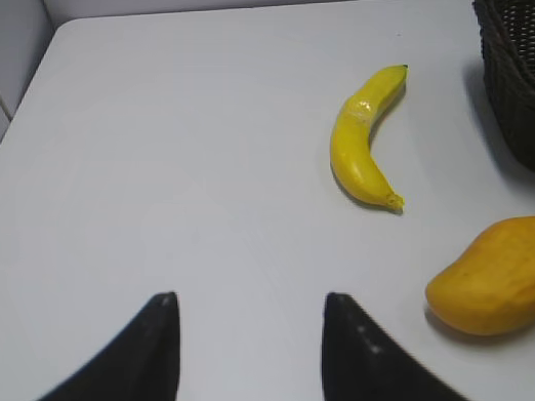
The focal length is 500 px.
<question>Point to the banana, then give the depth in cm. Answer in JSON.</question>
<answer>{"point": [366, 137], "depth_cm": 48.4}</answer>
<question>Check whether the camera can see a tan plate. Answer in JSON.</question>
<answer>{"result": false}</answer>
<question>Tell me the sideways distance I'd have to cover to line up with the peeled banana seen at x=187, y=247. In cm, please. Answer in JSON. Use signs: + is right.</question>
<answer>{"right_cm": null}</answer>
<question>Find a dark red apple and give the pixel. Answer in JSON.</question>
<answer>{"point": null}</answer>
